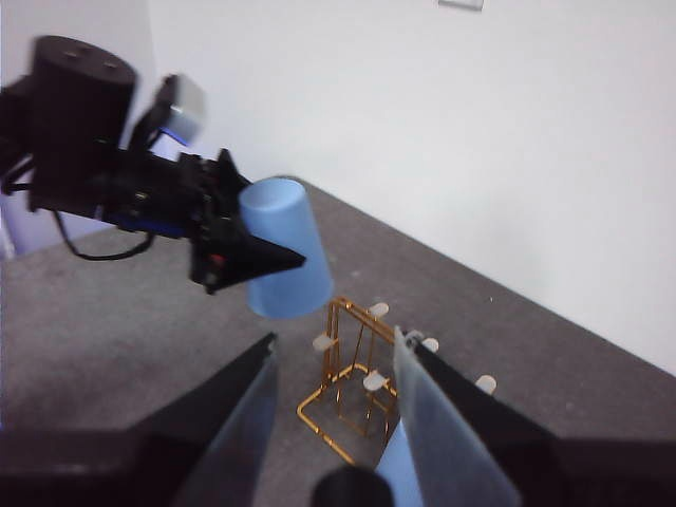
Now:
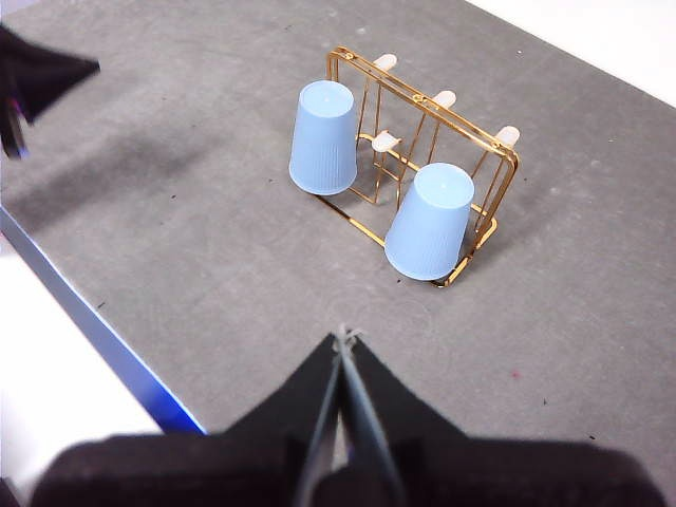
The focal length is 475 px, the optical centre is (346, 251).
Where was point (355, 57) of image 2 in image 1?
[352, 306]
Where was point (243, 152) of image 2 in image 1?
hidden
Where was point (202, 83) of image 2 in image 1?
[212, 312]
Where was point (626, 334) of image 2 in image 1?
out of view
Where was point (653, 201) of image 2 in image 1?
hidden
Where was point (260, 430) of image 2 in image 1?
on the gripper
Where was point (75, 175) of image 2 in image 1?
[78, 393]
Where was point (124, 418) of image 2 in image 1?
out of view
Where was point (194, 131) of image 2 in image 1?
[199, 355]
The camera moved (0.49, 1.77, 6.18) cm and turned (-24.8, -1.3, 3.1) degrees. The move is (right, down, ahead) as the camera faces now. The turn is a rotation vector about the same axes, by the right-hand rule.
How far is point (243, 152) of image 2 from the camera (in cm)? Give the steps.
Same point in image 1: hidden, so can't triangulate
Depth ≈ 63.7 cm
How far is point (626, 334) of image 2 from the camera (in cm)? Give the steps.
Same point in image 1: out of view, so can't triangulate
Depth ≈ 53.0 cm
